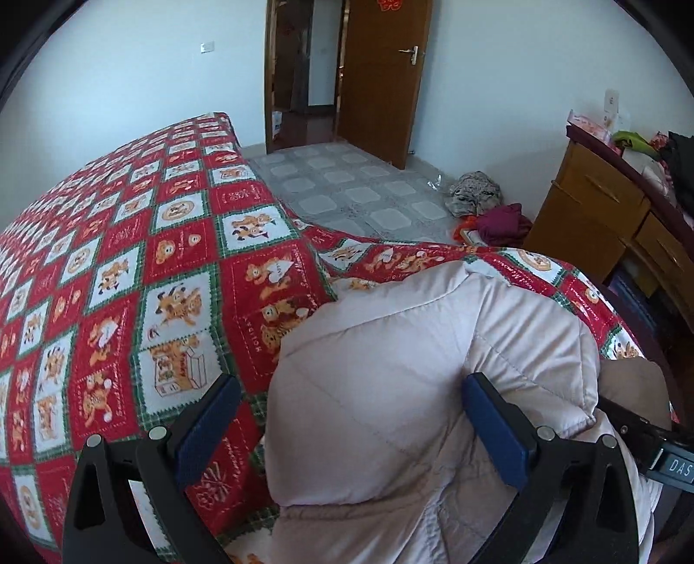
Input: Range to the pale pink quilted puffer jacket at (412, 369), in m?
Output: Roughly 0.109 metres
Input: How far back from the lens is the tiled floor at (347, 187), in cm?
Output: Roughly 152.9 centimetres
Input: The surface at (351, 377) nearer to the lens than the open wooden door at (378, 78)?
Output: Yep
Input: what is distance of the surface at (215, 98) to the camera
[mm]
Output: Roughly 1318 millimetres
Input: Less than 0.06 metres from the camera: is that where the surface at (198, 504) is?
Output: Nope
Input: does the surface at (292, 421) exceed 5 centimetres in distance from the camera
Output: Yep
